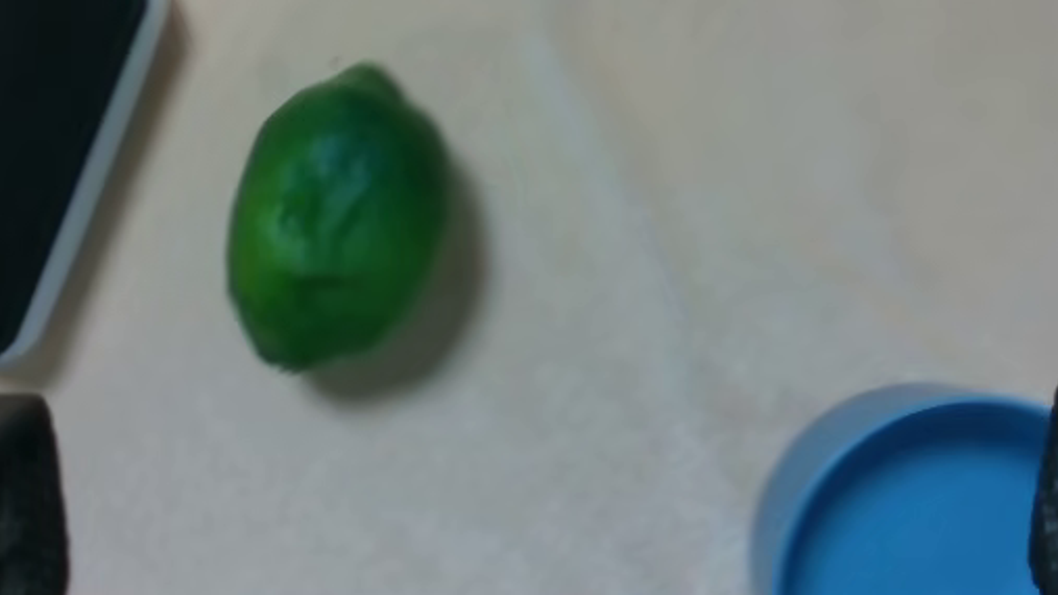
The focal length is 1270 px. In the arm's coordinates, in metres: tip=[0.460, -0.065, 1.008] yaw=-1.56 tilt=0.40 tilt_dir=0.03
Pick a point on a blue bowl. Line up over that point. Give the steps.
Blue bowl: at (892, 520)
Spot straight below the gripper: (492, 257)
Error right in the picture ≈ 0.126 m
Error up in the picture ≈ -0.082 m
Picture right, in the arm's axes = (cos(yaw), sin(yaw)) = (cos(-1.56), sin(-1.56)) = (0.011, -1.000)
Picture up, in the arm's axes = (-sin(yaw), cos(yaw)) = (1.000, 0.011)
Move = error right × picture right + error up × picture up = 0.126 × (0.011, -1.000) + (-0.082) × (1.000, 0.011) = (-0.081, -0.127) m
Goal = tip + move = (0.460, -0.065) + (-0.081, -0.127) = (0.379, -0.192) m
Length of the move = √((-0.081)² + (-0.127)²) = 0.151 m
Lined up before the move (within 0.02 m)? 0.151 ≥ 0.02, so no
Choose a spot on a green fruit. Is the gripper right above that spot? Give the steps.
Green fruit: at (341, 211)
Spot straight below the gripper: (492, 257)
Error right in the picture ≈ -0.041 m
Error up in the picture ≈ 0.016 m
Picture right, in the arm's axes = (cos(yaw), sin(yaw)) = (cos(-1.56), sin(-1.56)) = (0.011, -1.000)
Picture up, in the arm's axes = (-sin(yaw), cos(yaw)) = (1.000, 0.011)
Move = error right × picture right + error up × picture up = -0.041 × (0.011, -1.000) + 0.016 × (1.000, 0.011) = (0.016, 0.041) m
Goal = tip + move = (0.460, -0.065) + (0.016, 0.041) = (0.476, -0.024) m
Length of the move = √(0.016² + 0.041²) = 0.044 m
Lined up (within 0.02 m)? 0.044 ≥ 0.02, so no
